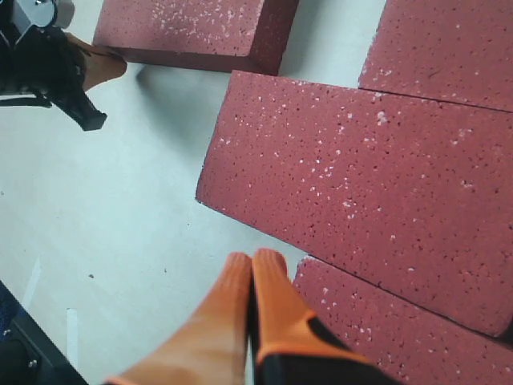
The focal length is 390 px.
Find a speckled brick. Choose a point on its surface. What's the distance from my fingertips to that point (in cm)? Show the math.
Where the fingertips would meet: pixel (253, 280), depth ≈ 12.0 cm
Speckled brick: pixel (390, 186), depth ≈ 24.7 cm
Forward = object depth - fingertip depth = 24.7 - 12.0 = 12.7 cm
Right of the fingertips ≈ 8.5 cm
Down from the fingertips ≈ -2.5 cm
Straight-line distance = √(forward² + right² + down²) = √(12.7² + 8.5² + (-2.5)²) = 15.5 cm
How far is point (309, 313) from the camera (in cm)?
8.4
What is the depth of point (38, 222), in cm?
56.0
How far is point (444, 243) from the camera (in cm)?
22.6
